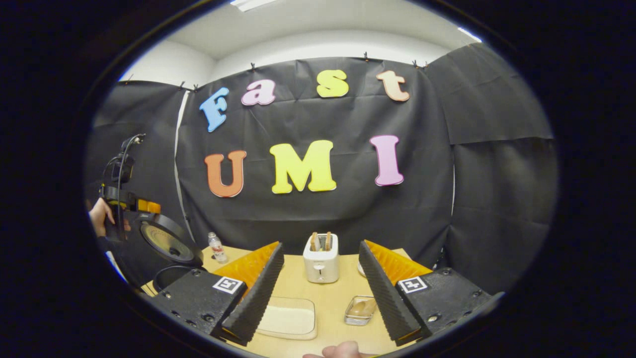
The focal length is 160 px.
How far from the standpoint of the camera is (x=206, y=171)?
84.1 cm

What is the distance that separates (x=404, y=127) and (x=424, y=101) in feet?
1.086

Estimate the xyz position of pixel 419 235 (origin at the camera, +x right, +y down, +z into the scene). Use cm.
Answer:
(60.3, 37.2, 77.9)

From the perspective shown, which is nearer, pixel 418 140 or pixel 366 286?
pixel 366 286

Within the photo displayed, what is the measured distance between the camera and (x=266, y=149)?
852 millimetres

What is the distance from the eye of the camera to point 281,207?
0.848 metres

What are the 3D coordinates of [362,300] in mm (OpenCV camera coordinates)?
(141, 443, 372)

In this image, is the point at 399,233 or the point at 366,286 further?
the point at 399,233

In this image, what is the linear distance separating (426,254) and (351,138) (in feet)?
3.179

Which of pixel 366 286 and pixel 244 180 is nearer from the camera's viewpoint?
pixel 366 286

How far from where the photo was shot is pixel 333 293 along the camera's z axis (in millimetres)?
431

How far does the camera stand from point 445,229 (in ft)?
2.478

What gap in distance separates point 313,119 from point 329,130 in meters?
0.118

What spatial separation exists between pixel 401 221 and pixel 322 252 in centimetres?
53.7

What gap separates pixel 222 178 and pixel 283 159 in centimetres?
40.8

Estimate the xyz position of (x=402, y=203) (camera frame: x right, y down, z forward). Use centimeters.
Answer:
(45.9, 13.5, 79.6)

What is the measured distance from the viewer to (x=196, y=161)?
0.795 meters

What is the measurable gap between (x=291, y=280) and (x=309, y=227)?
358 millimetres

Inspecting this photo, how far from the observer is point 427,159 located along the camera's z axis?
78.4cm

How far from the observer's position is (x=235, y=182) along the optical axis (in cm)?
84.7

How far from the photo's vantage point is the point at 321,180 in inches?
33.35
